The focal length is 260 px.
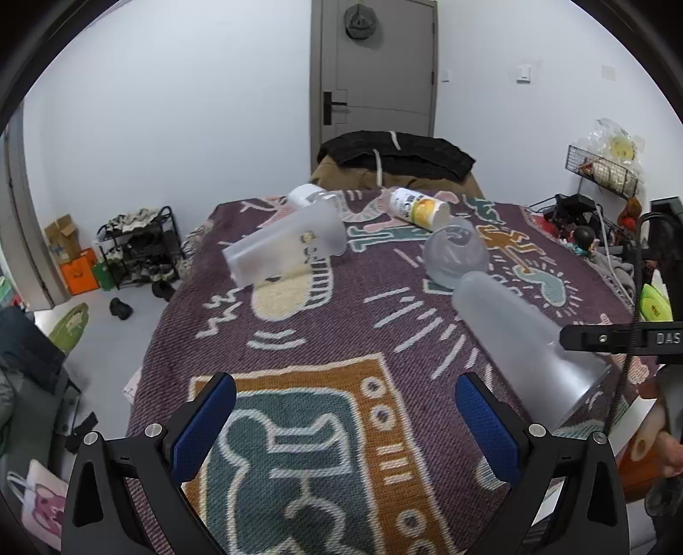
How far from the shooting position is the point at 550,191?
795 millimetres

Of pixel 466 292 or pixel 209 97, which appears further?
pixel 209 97

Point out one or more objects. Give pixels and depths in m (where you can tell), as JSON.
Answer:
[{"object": "bottle", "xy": [421, 207], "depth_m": 0.448}, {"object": "clear cup", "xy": [455, 254]}]

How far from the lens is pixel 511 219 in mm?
568

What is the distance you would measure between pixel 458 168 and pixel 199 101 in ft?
5.162

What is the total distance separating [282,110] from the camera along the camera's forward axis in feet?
4.325

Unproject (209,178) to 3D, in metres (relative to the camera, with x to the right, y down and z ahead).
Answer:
(-0.896, -0.790, 1.467)

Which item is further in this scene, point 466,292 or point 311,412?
point 466,292

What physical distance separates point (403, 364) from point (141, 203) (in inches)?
80.30

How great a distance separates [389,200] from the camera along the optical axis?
0.511 meters

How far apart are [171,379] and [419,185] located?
79.5 cm

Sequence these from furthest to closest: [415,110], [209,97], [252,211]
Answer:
[415,110] → [209,97] → [252,211]

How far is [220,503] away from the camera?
12.8 centimetres

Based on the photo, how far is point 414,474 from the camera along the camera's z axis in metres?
0.155

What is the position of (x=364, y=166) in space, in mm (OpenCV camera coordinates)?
(63, -393, 727)

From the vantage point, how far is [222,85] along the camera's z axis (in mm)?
1100

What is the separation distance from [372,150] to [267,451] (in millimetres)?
794

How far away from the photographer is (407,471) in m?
0.157
